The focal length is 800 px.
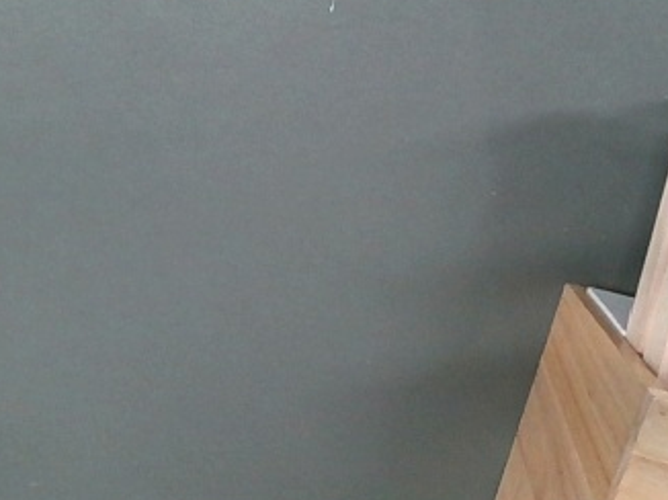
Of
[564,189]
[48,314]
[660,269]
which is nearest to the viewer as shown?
[660,269]

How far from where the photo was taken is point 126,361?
0.61 meters

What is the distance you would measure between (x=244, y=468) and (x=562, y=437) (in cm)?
26.0

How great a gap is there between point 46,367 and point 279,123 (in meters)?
0.26

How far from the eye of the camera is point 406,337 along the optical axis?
0.58m

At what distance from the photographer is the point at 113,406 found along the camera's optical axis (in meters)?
0.62

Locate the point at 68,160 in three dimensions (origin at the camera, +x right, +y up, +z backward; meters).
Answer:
(-0.187, 0.062, -0.576)

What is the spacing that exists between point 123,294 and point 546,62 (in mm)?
344

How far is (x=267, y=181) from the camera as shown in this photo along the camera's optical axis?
0.57 meters

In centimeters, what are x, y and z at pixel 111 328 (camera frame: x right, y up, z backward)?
(-16.5, -5.9, -60.3)

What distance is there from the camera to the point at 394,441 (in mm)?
605

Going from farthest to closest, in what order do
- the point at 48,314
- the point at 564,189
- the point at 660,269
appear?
1. the point at 48,314
2. the point at 564,189
3. the point at 660,269

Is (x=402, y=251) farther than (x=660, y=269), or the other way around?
(x=402, y=251)

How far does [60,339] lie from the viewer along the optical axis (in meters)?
0.61

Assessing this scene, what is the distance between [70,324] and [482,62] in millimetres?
355

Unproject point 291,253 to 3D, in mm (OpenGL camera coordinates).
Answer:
(-30, -3, -578)

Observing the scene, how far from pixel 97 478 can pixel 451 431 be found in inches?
11.08

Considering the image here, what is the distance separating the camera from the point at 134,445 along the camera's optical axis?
0.62m

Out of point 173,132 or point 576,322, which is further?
point 173,132

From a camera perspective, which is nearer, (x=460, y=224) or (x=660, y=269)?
(x=660, y=269)

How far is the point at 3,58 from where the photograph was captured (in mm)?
564

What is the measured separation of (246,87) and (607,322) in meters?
0.29

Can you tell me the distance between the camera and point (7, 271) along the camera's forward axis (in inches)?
23.62
